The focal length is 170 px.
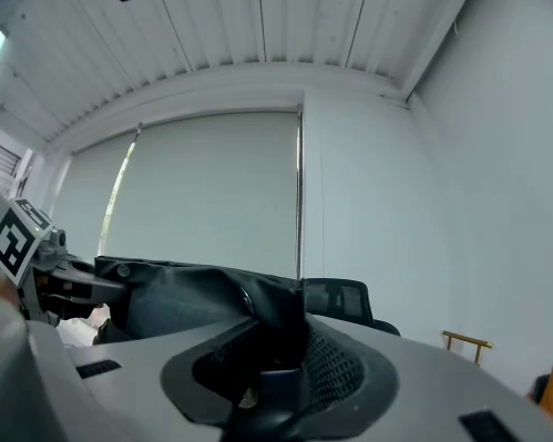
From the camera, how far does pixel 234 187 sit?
1.36m

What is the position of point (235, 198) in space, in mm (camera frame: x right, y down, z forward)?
(-331, -180, 1332)

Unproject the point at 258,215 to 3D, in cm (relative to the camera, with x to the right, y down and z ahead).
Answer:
(-13.6, -4.3, 128.3)

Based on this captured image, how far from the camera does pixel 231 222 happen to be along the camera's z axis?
127.7 cm

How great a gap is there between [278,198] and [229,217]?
1.346ft

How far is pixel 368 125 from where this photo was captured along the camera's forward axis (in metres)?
1.35

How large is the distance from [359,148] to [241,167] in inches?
40.25

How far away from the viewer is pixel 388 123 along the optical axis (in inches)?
53.54

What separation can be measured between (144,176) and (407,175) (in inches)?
96.11

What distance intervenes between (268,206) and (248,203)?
6.38 inches

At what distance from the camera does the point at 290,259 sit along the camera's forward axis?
3.833 feet

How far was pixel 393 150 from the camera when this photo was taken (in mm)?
1261

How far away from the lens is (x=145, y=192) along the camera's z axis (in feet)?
4.56

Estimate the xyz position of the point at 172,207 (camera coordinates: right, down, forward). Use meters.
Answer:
(-0.908, -0.124, 1.334)

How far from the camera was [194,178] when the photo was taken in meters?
1.40

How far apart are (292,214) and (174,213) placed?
99.5cm

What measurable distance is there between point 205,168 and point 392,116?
1941 millimetres

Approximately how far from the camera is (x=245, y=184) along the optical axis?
136.6cm
